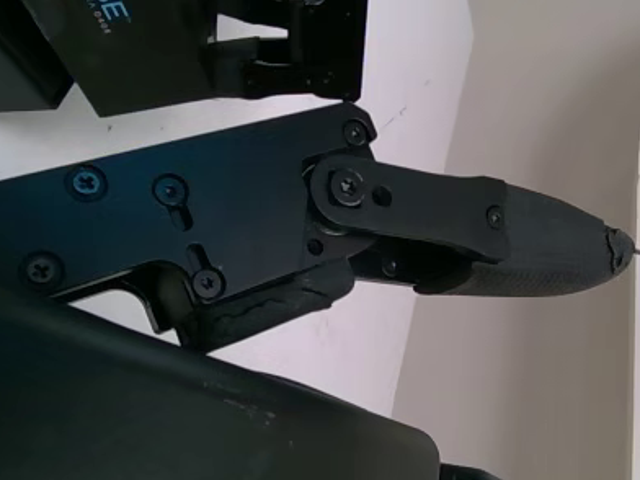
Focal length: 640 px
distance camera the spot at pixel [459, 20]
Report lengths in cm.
95.5 centimetres
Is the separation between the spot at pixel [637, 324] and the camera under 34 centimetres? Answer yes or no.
no
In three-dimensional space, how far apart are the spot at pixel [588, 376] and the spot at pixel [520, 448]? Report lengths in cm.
15.4 centimetres
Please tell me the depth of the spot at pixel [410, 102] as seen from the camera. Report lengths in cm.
74.9 centimetres
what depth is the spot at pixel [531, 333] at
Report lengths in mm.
975 millimetres
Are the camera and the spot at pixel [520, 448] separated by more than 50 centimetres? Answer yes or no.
yes
